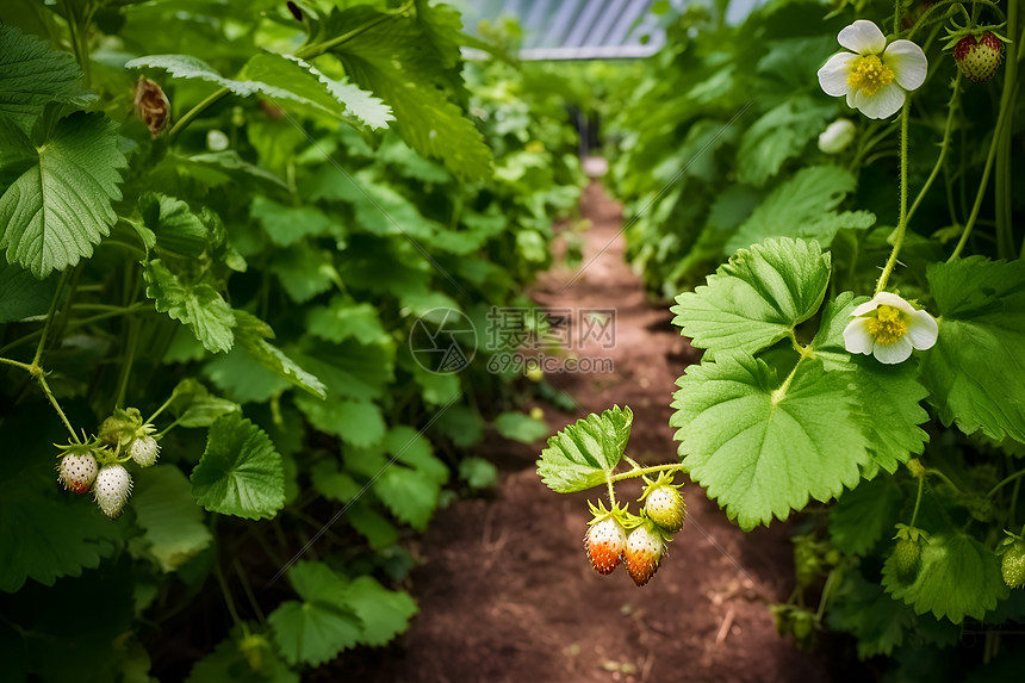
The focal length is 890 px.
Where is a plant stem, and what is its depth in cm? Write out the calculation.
Position in the image: (904, 200)
Edge pixels: (877, 293), (908, 98)
Apparent size = sqrt((908 - 877)**2 + (293 - 98)**2) = 197 px
Actual size ~ 5.3 cm
Depth = focal length * actual size / apparent size = 890 * 5.3 / 197 = 23.9 cm
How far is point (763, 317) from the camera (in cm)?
24.2
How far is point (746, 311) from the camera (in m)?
0.242
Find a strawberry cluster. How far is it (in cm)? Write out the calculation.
Position in the image: (637, 532)
Edge pixels: (594, 567), (681, 485)
Apparent size = sqrt((681 - 594)**2 + (567 - 485)**2) = 120 px
Actual size ~ 3.0 cm
Depth = focal length * actual size / apparent size = 890 * 3.0 / 120 = 22.2 cm
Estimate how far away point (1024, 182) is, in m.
0.311
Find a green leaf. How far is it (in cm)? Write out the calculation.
Position in the image: (768, 435)
Edge pixels: (675, 414), (868, 459)
Apparent size = sqrt((868 - 675)**2 + (459 - 414)**2) = 198 px
Actual size ~ 4.9 cm
Depth = focal length * actual size / apparent size = 890 * 4.9 / 198 = 22.0 cm
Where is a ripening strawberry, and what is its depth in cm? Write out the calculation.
Position in the image: (644, 552)
Edge pixels: (638, 585), (650, 522)
Apparent size = sqrt((650 - 638)**2 + (585 - 522)**2) = 64 px
Actual size ~ 1.6 cm
Depth = focal length * actual size / apparent size = 890 * 1.6 / 64 = 22.2 cm
